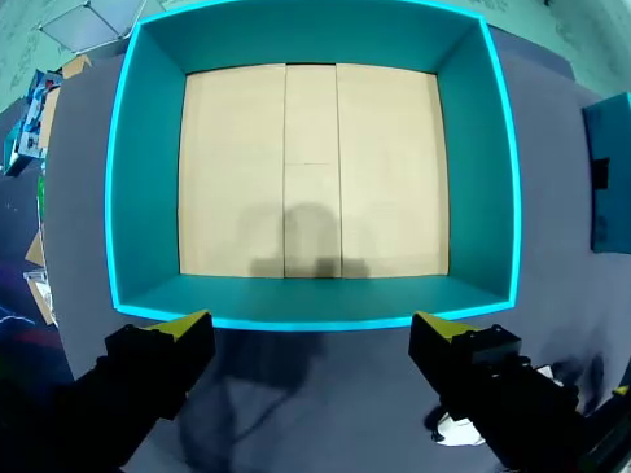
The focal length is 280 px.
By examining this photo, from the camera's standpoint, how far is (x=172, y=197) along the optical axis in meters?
0.309

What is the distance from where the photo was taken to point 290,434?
0.365 metres

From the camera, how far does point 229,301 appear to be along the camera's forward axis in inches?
9.56

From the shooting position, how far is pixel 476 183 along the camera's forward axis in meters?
0.256

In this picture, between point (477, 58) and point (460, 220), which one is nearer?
point (477, 58)

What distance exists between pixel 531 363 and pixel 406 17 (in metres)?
0.591

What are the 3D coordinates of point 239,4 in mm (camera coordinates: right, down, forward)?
(-73, -210, 177)

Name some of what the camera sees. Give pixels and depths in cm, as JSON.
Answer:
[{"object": "shoebox", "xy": [491, 167], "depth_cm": 22.3}]

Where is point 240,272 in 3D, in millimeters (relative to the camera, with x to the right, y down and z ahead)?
(-93, 46, 331)

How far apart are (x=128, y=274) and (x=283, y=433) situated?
345mm

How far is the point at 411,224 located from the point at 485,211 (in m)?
0.101

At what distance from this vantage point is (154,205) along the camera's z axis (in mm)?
267

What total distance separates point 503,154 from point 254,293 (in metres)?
0.276

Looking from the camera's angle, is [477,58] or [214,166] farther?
[214,166]

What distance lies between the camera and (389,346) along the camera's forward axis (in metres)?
0.350

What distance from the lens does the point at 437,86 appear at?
30.8cm

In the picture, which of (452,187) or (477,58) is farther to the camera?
(452,187)

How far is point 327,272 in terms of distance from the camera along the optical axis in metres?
0.330
